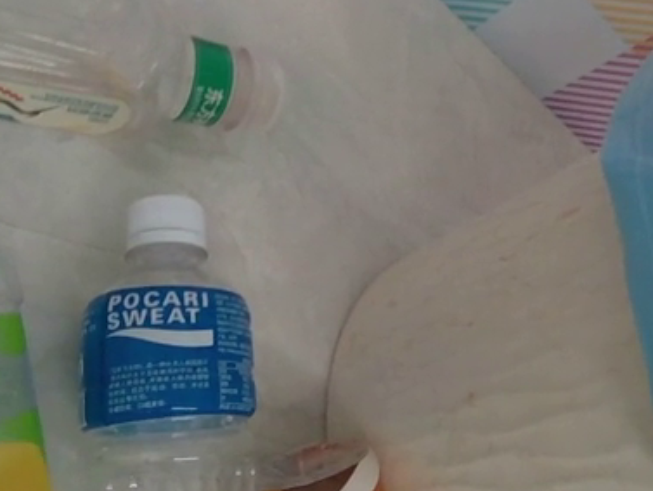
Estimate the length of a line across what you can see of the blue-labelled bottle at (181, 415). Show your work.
Physical size ≈ 5.8 cm
Endpoints: (82, 415), (250, 415)
Apparent size = 250 - 82 = 168 px
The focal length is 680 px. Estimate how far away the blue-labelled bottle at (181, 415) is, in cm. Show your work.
Depth = focal length · physical size / apparent size = 680 · 5.8 / 168 = 23.5 cm
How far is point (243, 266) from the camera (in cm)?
33.5
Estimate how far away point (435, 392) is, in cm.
27.4
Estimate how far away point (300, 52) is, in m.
0.408
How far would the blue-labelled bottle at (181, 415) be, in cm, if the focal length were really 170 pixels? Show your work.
Depth = focal length · physical size / apparent size = 170 · 5.8 / 168 = 5.9 cm
